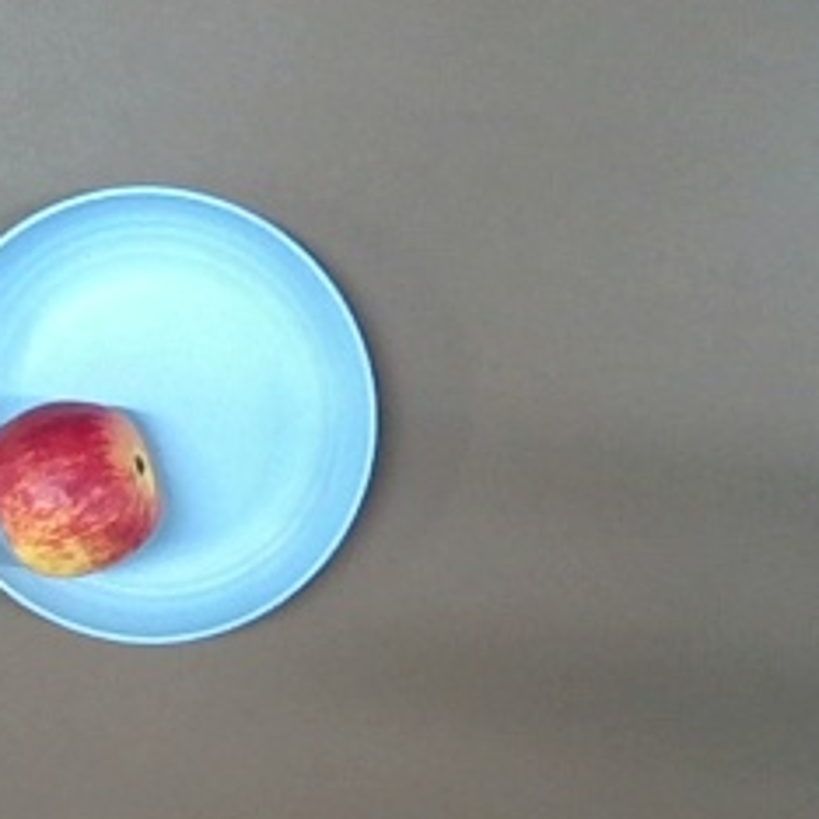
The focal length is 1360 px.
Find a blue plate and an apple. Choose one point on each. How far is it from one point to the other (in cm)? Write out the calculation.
Blue plate: at (208, 351), depth ≈ 60.2 cm
Apple: at (68, 491), depth ≈ 54.9 cm
Gap in the image plane ≈ 8.3 cm
Depth gap = 60.2 − 54.9 = 5.3 cm
Straight-line distance = √(gap in the image plane² + depth gap²) = √(8.3² + 5.3²) = 9.8 cm
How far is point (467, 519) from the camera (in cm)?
62.4
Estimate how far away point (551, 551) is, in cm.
62.7
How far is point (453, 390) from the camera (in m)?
0.612
